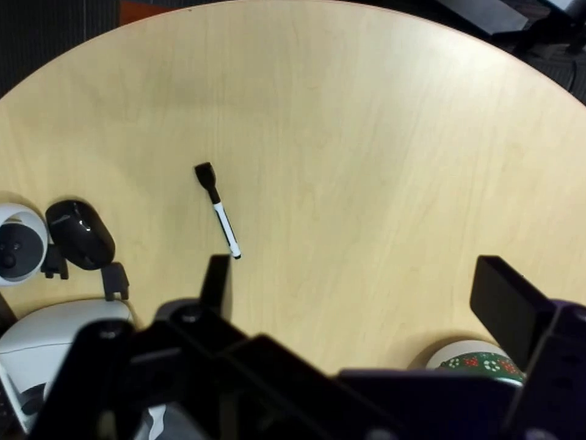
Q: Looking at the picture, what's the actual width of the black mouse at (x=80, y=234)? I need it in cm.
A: Something like 5.8cm.
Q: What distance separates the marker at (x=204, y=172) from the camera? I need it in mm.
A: About 501mm from the camera.
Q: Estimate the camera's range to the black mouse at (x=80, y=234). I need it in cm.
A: The depth is 51.6cm.
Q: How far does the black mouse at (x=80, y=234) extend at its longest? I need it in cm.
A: That's around 9.3cm.
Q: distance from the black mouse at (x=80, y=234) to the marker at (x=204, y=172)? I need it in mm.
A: That's roughly 162mm.
